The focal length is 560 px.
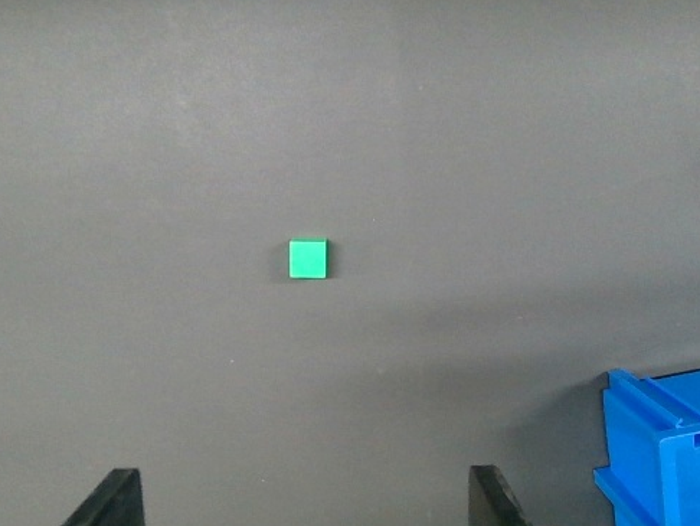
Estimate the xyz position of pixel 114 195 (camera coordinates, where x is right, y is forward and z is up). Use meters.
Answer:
(-0.236, 0.560, 0.068)

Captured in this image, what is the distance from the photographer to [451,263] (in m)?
0.577

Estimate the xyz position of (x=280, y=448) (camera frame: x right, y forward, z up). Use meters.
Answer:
(-0.077, 0.603, -0.205)

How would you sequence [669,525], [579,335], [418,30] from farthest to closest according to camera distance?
[579,335], [418,30], [669,525]

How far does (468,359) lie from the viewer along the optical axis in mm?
592

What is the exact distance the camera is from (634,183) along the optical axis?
22.42 inches

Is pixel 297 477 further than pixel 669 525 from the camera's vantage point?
Yes

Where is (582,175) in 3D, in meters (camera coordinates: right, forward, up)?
(0.234, 0.567, 0.088)

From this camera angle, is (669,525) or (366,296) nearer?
(669,525)

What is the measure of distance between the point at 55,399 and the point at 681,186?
0.693 m

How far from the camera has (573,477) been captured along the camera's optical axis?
2.017ft

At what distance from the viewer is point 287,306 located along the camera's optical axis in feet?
1.904

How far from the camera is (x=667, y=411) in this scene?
0.479 m

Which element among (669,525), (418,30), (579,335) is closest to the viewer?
(669,525)

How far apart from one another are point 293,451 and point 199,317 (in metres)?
0.179

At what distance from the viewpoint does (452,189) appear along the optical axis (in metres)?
0.567

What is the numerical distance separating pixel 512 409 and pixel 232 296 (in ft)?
1.064

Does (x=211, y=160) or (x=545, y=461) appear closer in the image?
(x=211, y=160)

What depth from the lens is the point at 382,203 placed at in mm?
567

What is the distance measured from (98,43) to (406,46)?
0.968 ft

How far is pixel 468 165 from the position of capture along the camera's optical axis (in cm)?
56.3

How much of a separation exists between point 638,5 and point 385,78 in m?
0.251

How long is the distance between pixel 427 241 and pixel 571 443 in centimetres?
27.9
